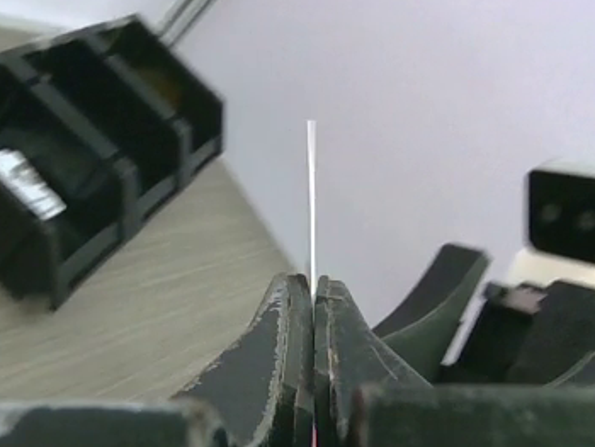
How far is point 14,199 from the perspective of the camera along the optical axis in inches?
17.95

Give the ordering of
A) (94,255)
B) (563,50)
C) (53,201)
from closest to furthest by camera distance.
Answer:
1. (94,255)
2. (53,201)
3. (563,50)

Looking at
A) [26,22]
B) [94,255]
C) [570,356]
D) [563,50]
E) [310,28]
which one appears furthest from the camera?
[310,28]

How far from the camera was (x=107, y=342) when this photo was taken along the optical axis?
0.536 metres

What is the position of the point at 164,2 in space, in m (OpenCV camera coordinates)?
(-0.177, -0.295, 0.893)

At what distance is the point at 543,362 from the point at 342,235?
22.17 inches

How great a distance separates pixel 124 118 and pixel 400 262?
34.7 cm

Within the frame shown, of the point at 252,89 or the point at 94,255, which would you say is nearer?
the point at 94,255

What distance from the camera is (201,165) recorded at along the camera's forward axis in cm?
73.5

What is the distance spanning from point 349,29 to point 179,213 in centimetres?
30.0

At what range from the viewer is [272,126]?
0.858 metres

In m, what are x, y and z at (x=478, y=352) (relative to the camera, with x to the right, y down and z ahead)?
(0.078, 0.055, 0.284)

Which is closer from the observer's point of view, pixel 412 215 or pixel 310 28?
pixel 412 215

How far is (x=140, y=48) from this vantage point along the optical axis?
759 mm

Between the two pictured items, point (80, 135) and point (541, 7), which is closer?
point (80, 135)

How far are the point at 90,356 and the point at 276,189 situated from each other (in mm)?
394

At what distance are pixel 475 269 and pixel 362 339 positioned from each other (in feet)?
0.629

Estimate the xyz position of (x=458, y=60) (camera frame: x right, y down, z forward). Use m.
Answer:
(0.178, -0.181, 0.731)

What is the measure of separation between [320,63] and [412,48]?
120 mm

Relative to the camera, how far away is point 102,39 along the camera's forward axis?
0.681 metres

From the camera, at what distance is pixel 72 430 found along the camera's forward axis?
0.034 meters

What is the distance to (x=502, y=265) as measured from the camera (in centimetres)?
72.2

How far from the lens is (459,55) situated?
730mm
